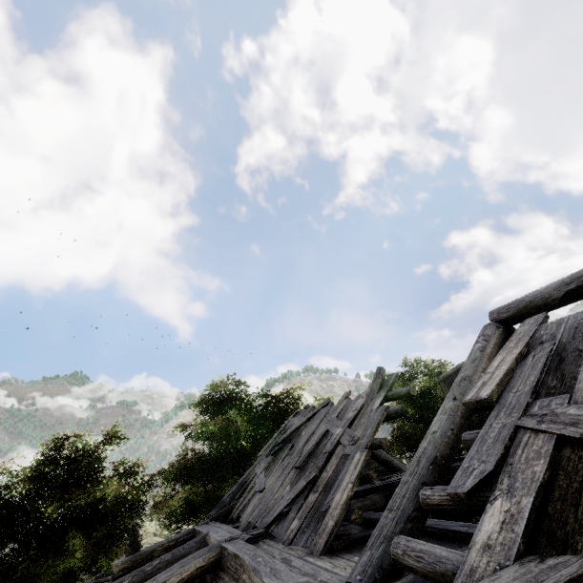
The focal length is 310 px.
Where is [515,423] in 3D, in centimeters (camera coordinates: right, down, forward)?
(221, 131, 299)

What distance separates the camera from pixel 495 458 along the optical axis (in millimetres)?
2734

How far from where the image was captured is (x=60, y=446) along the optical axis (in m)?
14.6

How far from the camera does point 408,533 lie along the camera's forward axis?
3.38 meters

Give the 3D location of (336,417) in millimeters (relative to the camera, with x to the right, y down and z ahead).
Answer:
(1321, 3743, 8903)

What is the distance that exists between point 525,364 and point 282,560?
477 centimetres

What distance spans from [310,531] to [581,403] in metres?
4.95

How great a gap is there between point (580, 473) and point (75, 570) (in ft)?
58.2

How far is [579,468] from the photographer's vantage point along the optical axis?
2.19 metres

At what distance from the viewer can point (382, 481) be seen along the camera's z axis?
29.0 ft

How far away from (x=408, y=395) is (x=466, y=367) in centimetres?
203

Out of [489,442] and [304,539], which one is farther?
[304,539]

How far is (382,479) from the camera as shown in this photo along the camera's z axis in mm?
8893

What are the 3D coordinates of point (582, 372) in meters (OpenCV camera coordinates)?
(2.91, 0.82, 3.05)

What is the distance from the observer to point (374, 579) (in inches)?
120

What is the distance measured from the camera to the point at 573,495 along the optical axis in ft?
6.70

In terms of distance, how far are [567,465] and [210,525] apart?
1039 cm

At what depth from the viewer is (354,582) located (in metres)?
3.08

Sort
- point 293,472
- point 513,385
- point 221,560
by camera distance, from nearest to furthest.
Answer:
point 513,385 < point 221,560 < point 293,472

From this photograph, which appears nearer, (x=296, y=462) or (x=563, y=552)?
(x=563, y=552)

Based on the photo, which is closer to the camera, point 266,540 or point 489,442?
point 489,442

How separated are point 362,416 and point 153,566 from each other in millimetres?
6358

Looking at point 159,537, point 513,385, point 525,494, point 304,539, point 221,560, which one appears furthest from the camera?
point 159,537
